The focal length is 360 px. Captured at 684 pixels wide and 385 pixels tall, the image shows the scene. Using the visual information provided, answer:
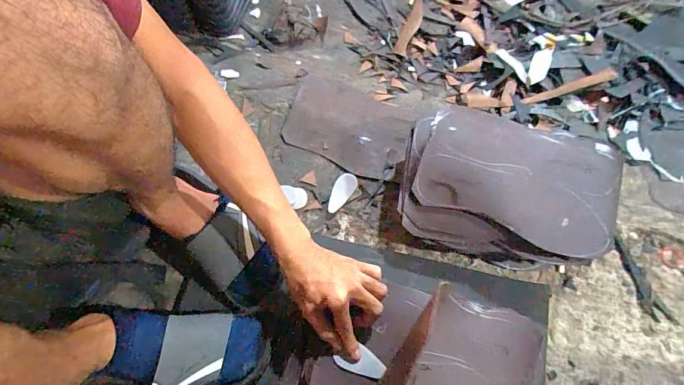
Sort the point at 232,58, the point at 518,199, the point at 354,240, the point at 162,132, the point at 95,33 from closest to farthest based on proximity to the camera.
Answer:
the point at 95,33, the point at 162,132, the point at 518,199, the point at 354,240, the point at 232,58

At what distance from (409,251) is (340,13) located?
1.793 ft

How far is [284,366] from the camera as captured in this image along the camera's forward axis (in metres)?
0.461

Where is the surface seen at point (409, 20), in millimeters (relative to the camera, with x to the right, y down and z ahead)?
(141, -360, 749)

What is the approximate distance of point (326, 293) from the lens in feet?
1.371

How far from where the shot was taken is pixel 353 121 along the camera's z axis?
2.041ft

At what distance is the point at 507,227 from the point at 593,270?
18.5cm

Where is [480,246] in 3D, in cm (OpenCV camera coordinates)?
(19.1, 7.5, 49.4)

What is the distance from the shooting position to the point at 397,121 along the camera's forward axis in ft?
2.040

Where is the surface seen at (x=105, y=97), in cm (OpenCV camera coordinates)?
(-11.8, -4.8, 17.8)

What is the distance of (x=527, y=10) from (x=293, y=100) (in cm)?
51.1

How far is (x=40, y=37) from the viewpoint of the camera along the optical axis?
0.148m

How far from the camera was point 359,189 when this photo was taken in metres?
0.580

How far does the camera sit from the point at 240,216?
0.502 m

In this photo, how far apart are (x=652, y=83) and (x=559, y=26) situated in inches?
7.59

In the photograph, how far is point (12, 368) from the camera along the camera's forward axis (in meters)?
0.247

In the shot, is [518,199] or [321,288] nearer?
[321,288]

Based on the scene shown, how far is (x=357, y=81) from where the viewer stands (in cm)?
69.7

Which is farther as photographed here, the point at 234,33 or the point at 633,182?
the point at 234,33

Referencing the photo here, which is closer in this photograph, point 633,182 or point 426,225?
point 426,225

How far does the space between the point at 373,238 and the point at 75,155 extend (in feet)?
1.348

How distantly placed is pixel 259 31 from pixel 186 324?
1.926 ft

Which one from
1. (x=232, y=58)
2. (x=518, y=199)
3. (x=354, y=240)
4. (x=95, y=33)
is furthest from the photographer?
(x=232, y=58)
